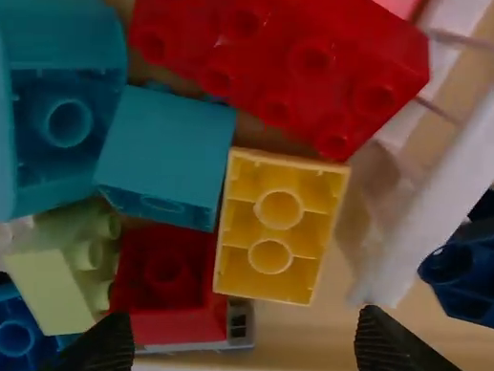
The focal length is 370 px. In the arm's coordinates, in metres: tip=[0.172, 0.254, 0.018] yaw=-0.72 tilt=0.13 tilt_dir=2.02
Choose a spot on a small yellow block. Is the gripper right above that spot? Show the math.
Small yellow block: pixel (281, 199)
Going straight down, the gripper lands at: (253, 283)
Error right in the picture ≈ 0.007 m
Error up in the picture ≈ 0.026 m
Picture right, in the arm's axes = (cos(yaw), sin(yaw)) = (cos(-0.72), sin(-0.72)) = (0.752, -0.659)
Picture up, in the arm's axes = (-sin(yaw), cos(yaw)) = (0.659, 0.752)
Move = error right · picture right + error up · picture up = 0.007 · (0.752, -0.659) + 0.026 · (0.659, 0.752) = (0.022, 0.015) m
Target = tip + move = (0.172, 0.254) + (0.022, 0.015) = (0.194, 0.269) m
Distance to move = √(0.022² + 0.015²) = 0.027 m
Lined up (within 0.02 m)? 0.027 ≥ 0.02, so no
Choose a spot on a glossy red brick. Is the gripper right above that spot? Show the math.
Glossy red brick: pixel (162, 286)
Going straight down, the gripper lands at: (253, 283)
Error right in the picture ≈ -0.028 m
Error up in the picture ≈ -0.003 m
Picture right, in the arm's axes = (cos(yaw), sin(yaw)) = (cos(-0.72), sin(-0.72)) = (0.752, -0.659)
Picture up, in the arm's axes = (-sin(yaw), cos(yaw)) = (0.659, 0.752)
Move = error right · picture right + error up · picture up = -0.028 · (0.752, -0.659) + (-0.003) · (0.659, 0.752) = (-0.023, 0.016) m
Target = tip + move = (0.172, 0.254) + (-0.023, 0.016) = (0.149, 0.270) m
Distance to move = √((-0.023)² + 0.016²) = 0.028 m
Lined up (within 0.02 m)? 0.028 ≥ 0.02, so no
